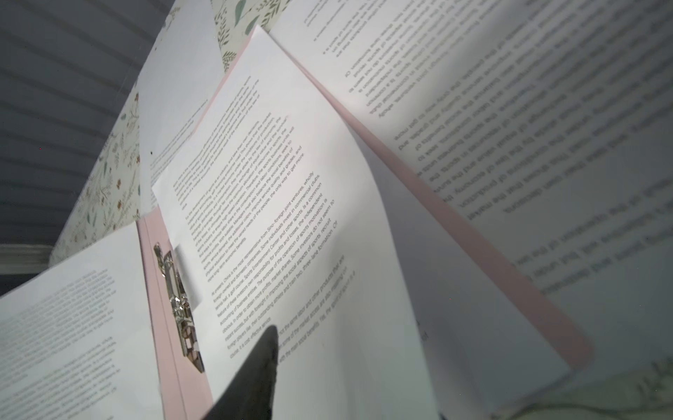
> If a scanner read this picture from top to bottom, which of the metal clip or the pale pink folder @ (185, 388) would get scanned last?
the pale pink folder
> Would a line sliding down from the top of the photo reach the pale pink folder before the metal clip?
no
